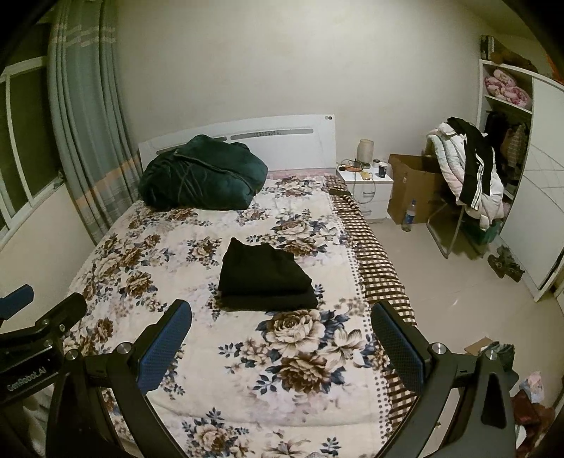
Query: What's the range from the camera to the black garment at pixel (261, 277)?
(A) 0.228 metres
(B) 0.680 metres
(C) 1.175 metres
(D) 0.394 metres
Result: B
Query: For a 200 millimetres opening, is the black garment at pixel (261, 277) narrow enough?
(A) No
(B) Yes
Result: A
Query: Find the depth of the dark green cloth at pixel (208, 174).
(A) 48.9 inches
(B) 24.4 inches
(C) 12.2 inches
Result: A
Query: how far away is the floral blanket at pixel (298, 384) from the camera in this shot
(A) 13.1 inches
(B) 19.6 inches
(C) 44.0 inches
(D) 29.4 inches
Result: B
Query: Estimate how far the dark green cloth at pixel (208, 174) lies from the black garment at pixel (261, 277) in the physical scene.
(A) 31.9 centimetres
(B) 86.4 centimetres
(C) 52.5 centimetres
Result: B
